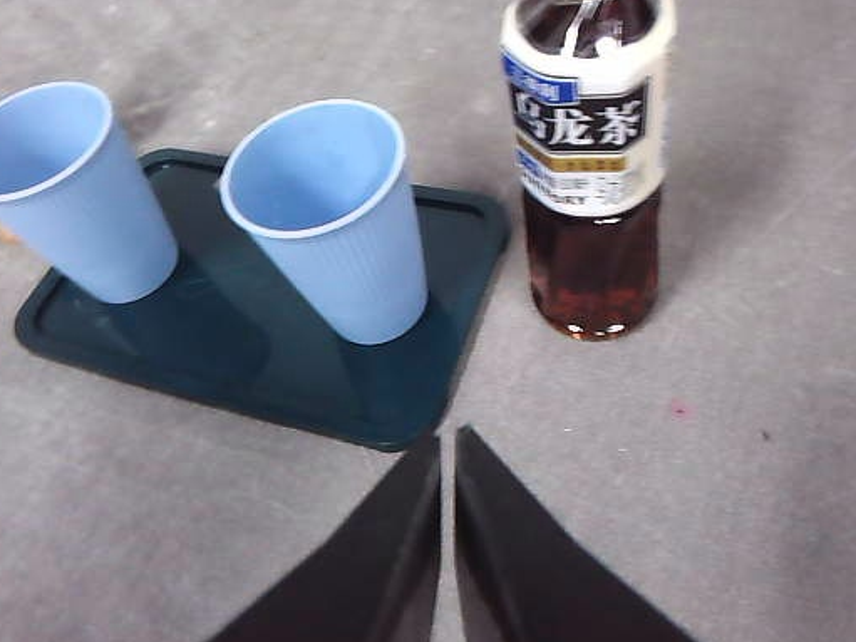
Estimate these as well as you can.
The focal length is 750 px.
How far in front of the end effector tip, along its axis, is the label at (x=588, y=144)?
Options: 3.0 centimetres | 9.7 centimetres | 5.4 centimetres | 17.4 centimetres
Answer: 17.4 centimetres
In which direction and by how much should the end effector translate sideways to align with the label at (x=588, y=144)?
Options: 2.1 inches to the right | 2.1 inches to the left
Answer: 2.1 inches to the right
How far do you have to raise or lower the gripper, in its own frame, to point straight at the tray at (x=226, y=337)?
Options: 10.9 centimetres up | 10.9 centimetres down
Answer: 10.9 centimetres down
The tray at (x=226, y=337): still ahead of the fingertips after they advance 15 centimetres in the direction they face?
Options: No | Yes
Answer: Yes
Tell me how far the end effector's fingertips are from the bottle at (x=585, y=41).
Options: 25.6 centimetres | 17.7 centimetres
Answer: 17.7 centimetres
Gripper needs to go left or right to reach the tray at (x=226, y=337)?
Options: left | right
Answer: left
